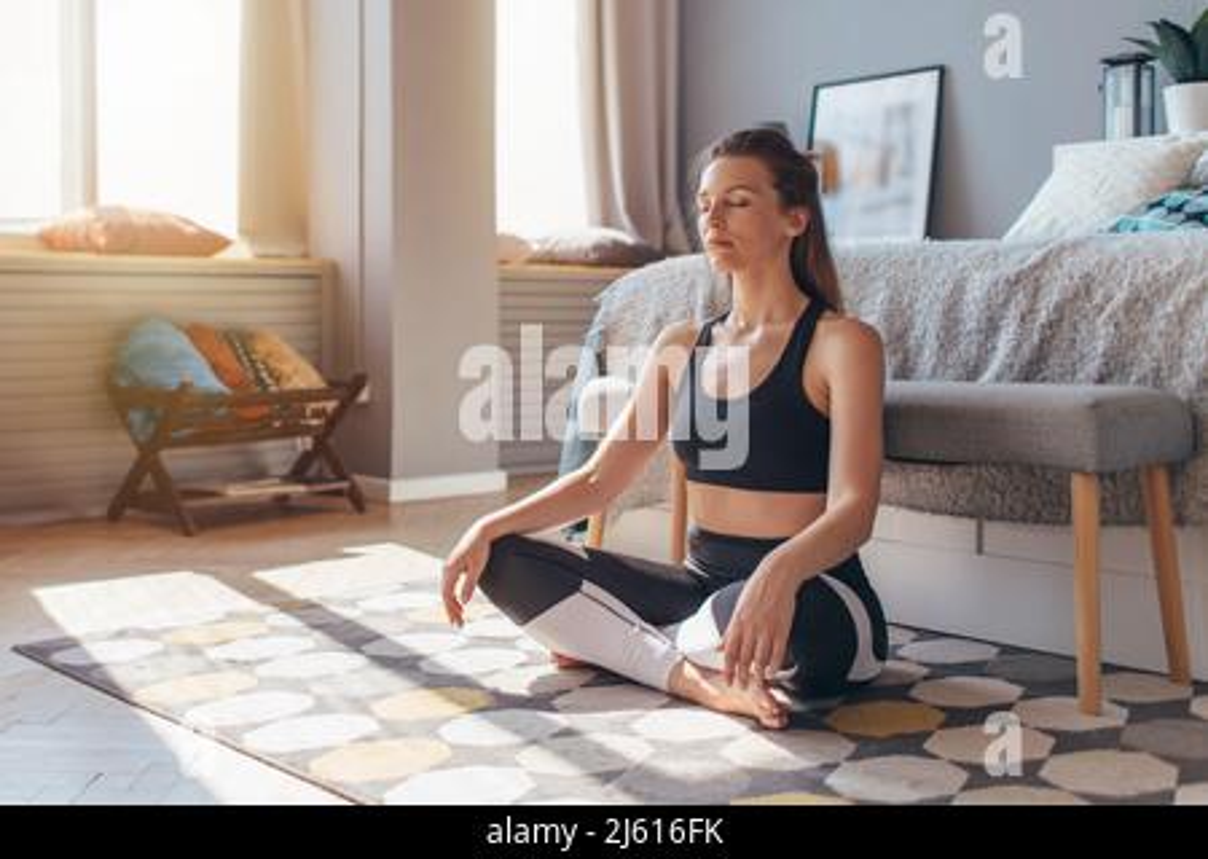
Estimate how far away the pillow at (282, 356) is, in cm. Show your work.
Edges: (252, 330), (311, 389)
Physical span: about 24.3 cm
Apparent span = sqrt((311 - 252)^2 + (389 - 330)^2) = 83 px
Focal length: about 1440 px
Depth = focal length * physical span / apparent span = 1440 * 24.3 / 83 = 421.6 cm
